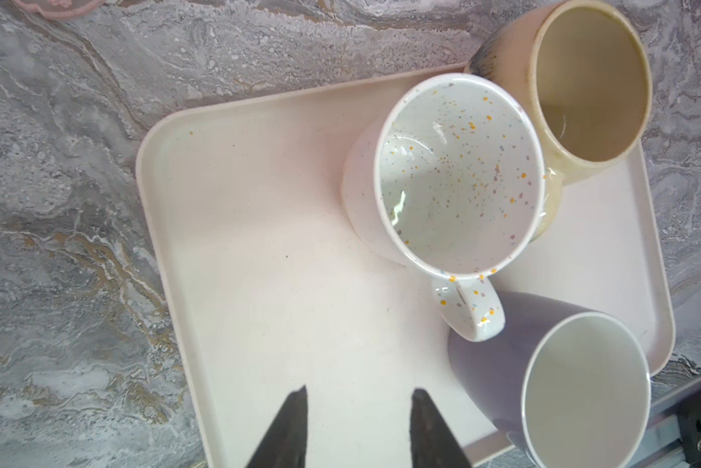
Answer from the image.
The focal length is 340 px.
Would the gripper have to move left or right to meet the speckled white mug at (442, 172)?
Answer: right
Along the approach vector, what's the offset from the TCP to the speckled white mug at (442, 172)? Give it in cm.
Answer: 17.5 cm
